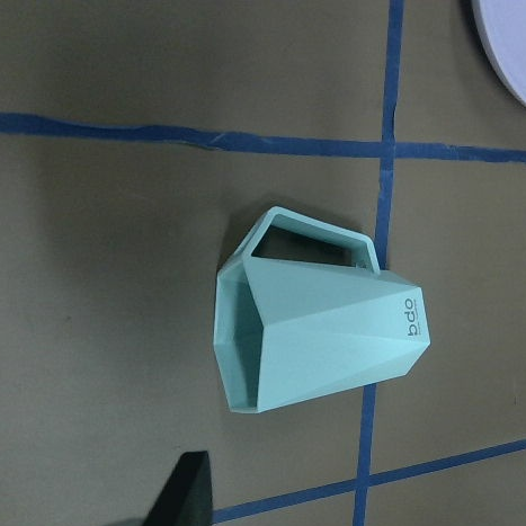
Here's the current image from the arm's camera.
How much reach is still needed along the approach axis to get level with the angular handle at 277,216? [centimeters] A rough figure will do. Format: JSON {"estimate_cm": 11}
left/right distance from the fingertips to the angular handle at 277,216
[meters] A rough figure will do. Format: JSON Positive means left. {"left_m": 0.04}
